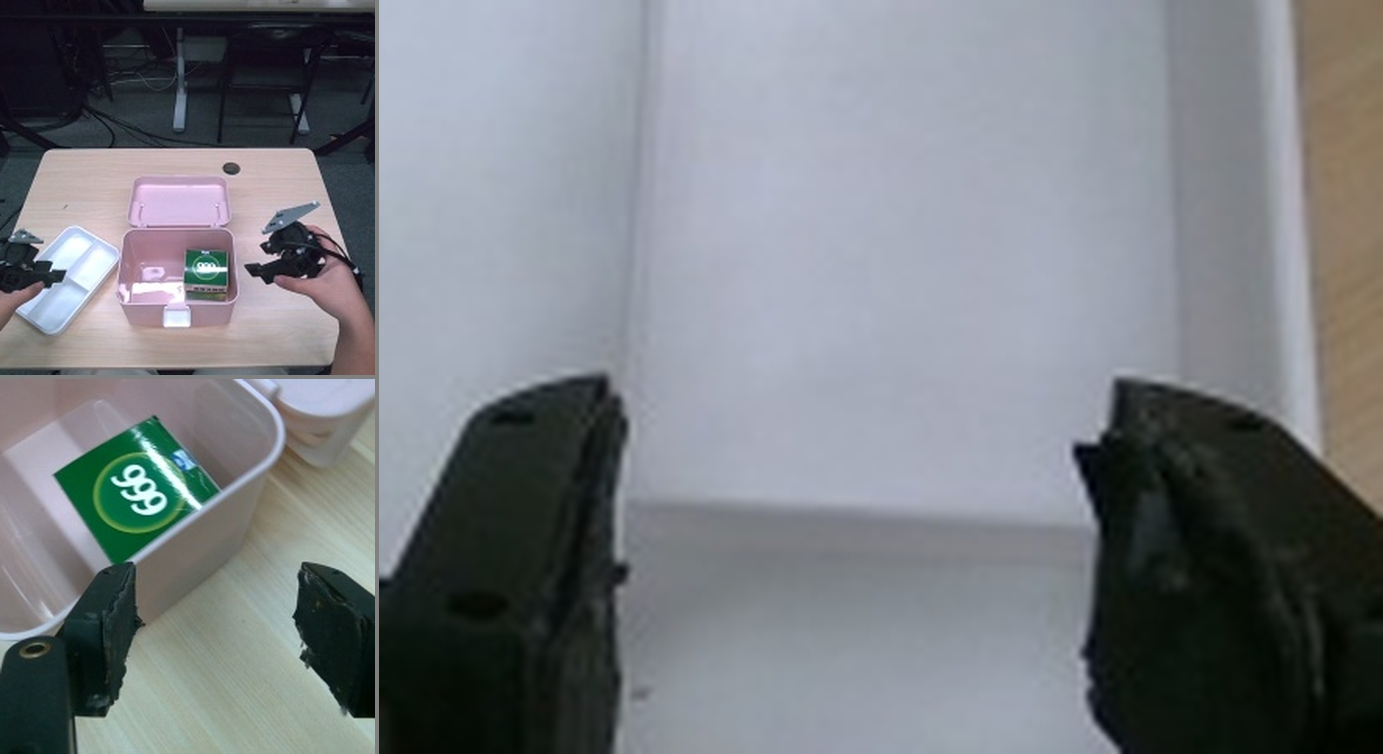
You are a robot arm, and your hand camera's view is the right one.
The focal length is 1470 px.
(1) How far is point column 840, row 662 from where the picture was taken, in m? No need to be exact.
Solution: 0.18 m
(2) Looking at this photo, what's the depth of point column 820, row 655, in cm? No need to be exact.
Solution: 18 cm
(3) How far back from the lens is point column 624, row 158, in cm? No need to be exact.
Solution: 20 cm
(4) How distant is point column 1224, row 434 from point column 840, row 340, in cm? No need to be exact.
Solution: 10 cm
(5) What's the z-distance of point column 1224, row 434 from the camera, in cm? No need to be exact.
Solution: 10 cm
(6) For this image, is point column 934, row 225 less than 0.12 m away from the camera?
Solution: no
